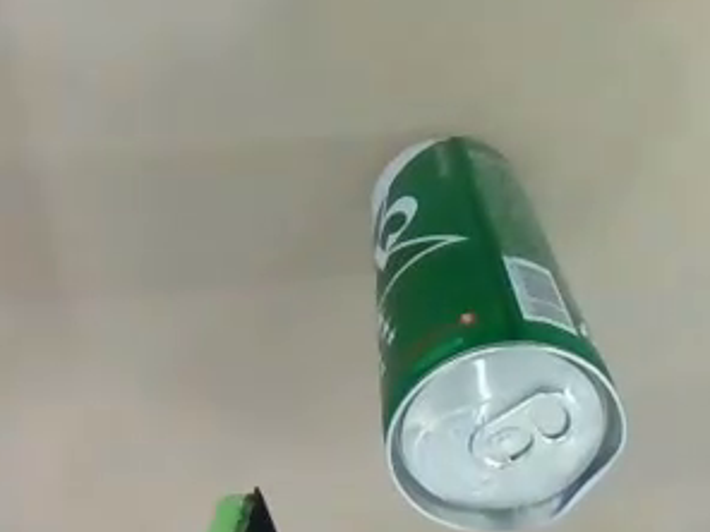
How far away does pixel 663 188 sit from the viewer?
297 millimetres

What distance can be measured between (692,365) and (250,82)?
0.676 feet

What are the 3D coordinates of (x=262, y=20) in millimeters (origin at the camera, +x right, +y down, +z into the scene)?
(-30, -78, 269)

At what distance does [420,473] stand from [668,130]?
0.168 m

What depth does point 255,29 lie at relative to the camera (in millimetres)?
271

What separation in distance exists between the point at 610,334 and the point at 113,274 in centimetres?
18.9

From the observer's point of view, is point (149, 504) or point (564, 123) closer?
point (564, 123)

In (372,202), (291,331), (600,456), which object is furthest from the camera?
(291,331)

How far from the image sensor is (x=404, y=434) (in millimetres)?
179

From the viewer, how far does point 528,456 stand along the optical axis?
0.601ft

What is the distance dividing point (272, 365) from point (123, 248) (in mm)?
72

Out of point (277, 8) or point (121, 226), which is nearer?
point (277, 8)

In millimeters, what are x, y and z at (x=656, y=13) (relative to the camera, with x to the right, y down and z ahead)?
(99, -84, 267)

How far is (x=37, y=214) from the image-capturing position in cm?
30.1

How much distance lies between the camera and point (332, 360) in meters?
0.329

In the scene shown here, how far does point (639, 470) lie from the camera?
0.359 metres

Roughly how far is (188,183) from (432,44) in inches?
3.78

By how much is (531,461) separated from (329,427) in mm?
168

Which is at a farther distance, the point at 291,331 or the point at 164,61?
the point at 291,331

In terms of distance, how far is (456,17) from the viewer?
0.269 meters

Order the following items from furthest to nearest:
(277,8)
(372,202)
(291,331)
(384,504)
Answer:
(384,504), (291,331), (372,202), (277,8)

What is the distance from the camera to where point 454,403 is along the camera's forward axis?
17.7cm

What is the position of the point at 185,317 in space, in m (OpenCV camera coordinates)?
(-0.063, 0.020, 0.320)
